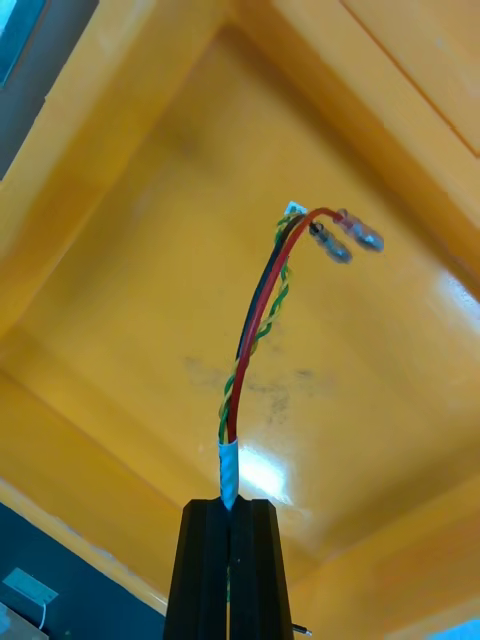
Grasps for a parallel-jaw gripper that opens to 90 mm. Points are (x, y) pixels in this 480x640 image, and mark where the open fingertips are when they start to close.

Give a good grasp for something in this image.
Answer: [[231, 294], [279, 293]]

